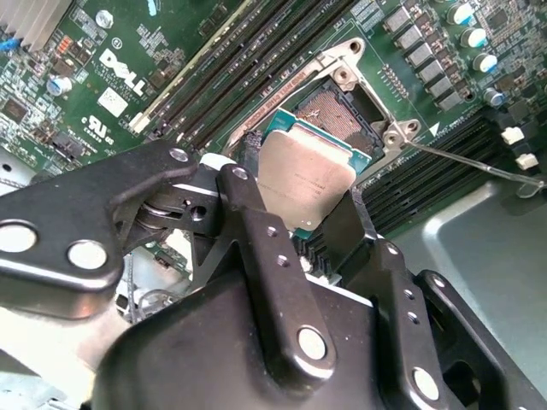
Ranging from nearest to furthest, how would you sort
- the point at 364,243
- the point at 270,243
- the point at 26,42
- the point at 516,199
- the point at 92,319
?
the point at 92,319 < the point at 270,243 < the point at 364,243 < the point at 26,42 < the point at 516,199

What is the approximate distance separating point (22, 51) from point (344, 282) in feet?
0.641

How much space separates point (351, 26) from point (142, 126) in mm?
116

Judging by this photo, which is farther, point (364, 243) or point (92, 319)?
point (364, 243)

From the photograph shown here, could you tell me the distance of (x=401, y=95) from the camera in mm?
181

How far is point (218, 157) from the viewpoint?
4.94 inches

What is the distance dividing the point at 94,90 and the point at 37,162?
66 mm

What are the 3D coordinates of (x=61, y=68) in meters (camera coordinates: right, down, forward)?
(-0.109, -0.070, 0.174)

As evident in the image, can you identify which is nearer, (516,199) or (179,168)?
(179,168)

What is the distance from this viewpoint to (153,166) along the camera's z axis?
0.093 m

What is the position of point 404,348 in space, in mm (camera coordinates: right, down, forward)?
(29, 32, 73)

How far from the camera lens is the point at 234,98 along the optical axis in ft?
0.595

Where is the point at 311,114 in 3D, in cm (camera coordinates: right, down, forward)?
(2.1, -4.8, 18.5)

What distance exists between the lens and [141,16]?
16.3 centimetres

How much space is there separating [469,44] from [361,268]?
4.88 inches

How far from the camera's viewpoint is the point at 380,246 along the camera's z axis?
121 mm

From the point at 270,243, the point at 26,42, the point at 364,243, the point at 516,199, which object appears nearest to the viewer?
the point at 270,243

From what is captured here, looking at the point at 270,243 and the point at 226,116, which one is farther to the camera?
the point at 226,116

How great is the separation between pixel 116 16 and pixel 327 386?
7.18 inches

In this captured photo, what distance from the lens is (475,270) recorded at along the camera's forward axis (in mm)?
183

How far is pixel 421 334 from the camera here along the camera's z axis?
8.1cm

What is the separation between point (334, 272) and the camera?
134mm

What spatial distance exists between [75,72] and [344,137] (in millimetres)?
150
